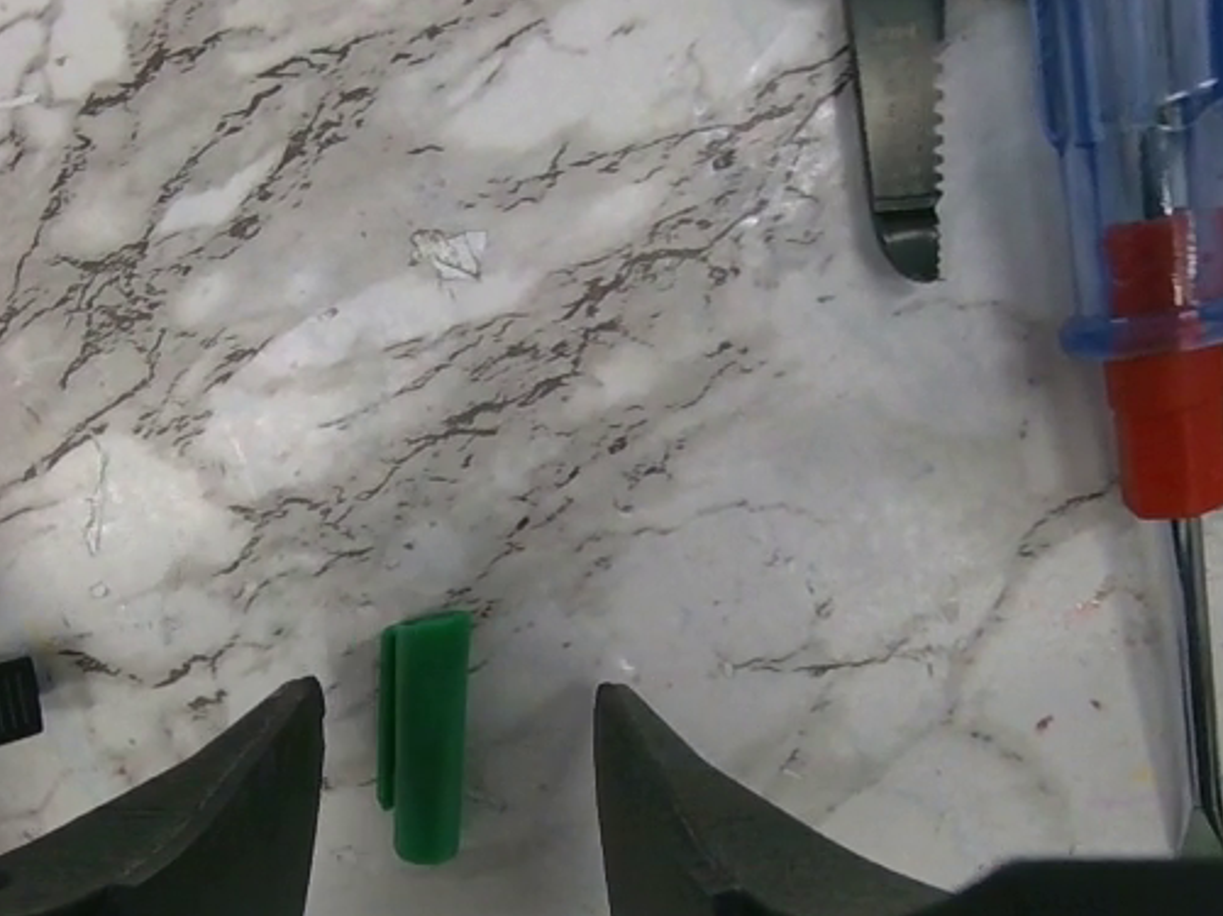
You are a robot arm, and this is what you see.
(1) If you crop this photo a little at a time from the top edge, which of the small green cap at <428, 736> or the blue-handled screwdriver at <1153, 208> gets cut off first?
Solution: the blue-handled screwdriver
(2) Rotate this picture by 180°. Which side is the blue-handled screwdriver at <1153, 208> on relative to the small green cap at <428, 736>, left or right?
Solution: left
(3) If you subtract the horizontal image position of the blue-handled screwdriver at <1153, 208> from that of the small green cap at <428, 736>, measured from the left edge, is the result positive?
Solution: no
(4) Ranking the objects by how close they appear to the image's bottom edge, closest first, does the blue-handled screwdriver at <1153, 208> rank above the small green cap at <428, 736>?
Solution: no
